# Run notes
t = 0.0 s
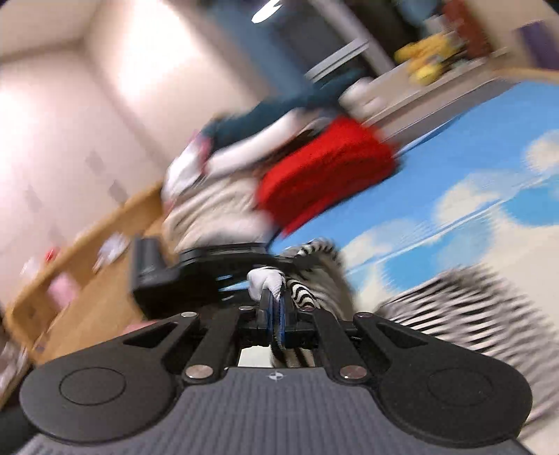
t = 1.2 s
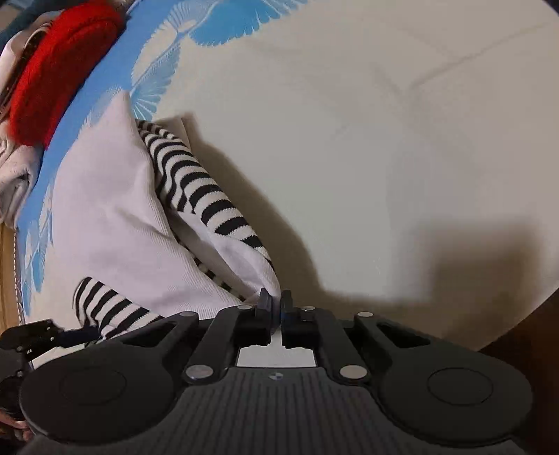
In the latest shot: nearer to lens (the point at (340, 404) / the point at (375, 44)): point at (340, 404)
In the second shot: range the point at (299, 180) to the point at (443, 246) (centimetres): 12.5
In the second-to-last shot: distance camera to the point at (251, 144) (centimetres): 109.8
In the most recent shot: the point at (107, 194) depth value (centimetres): 24.2
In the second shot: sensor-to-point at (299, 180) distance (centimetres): 21.7
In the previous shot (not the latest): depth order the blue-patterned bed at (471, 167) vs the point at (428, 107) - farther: point at (428, 107)
